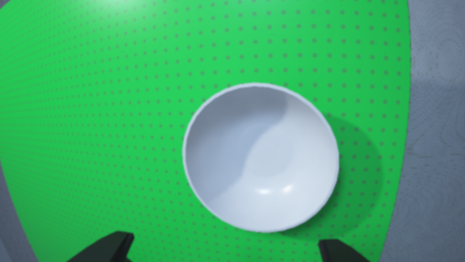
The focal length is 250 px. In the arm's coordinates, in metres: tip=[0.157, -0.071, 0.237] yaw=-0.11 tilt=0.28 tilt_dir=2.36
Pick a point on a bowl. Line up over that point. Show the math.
Bowl: pixel (260, 157)
Spot straight below the gripper: (269, 145)
Offset right in the picture ≈ -0.010 m
Offset up in the picture ≈ -0.015 m
Picture right, in the arm's axes = (cos(yaw), sin(yaw)) = (cos(-0.11), sin(-0.11)) = (0.994, -0.110)
Picture up, in the arm's axes = (-sin(yaw), cos(yaw)) = (0.110, 0.994)
Move = offset right × picture right + offset up × picture up = -0.010 × (0.994, -0.110) + (-0.015) × (0.110, 0.994) = (-0.012, -0.014) m
Target = tip + move = (0.157, -0.071) + (-0.012, -0.014) = (0.145, -0.085) m
Length of the move = √((-0.012)² + (-0.014)²) = 0.018 m
Already lined up (within 0.02 m)? 0.018 < 0.02, so yes
